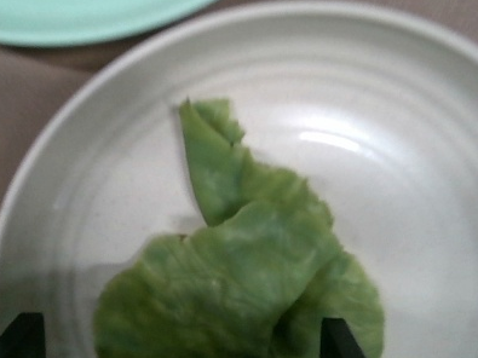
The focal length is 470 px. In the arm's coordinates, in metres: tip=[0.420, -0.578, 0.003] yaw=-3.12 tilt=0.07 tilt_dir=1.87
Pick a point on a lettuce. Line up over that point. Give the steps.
Lettuce: at (240, 327)
Going straight down, the gripper lands at: (183, 339)
Gap right in the picture ≈ 0.018 m
Gap up in the picture ≈ 0.013 m
Picture right, in the arm's axes = (cos(yaw), sin(yaw)) = (cos(-3.12), sin(-3.12)) = (-1.000, -0.022)
Picture up, in the arm's axes = (-sin(yaw), cos(yaw)) = (0.022, -1.000)
Move = gap right × picture right + gap up × picture up = 0.018 × (-1.000, -0.022) + 0.013 × (0.022, -1.000) = (-0.018, -0.013) m
New position = tip + move = (0.420, -0.578) + (-0.018, -0.013) = (0.402, -0.591) m
Distance to move = √((-0.018)² + (-0.013)²) = 0.022 m
Lined up to begin with (within 0.02 m)? 0.022 ≥ 0.02, so no
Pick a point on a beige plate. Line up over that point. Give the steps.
Beige plate: at (451, 171)
Going straight down, the gripper lands at: (183, 339)
Gap right in the picture ≈ 0.092 m
Gap up in the picture ≈ 0.058 m
Picture right, in the arm's axes = (cos(yaw), sin(yaw)) = (cos(-3.12), sin(-3.12)) = (-1.000, -0.022)
Picture up, in the arm's axes = (-sin(yaw), cos(yaw)) = (0.022, -1.000)
Move = gap right × picture right + gap up × picture up = 0.092 × (-1.000, -0.022) + 0.058 × (0.022, -1.000) = (-0.091, -0.060) m
New position = tip + move = (0.420, -0.578) + (-0.091, -0.060) = (0.329, -0.638) m
Distance to move = √((-0.091)² + (-0.060)²) = 0.109 m
Lined up to begin with (within 0.02 m)? 0.109 ≥ 0.02, so no
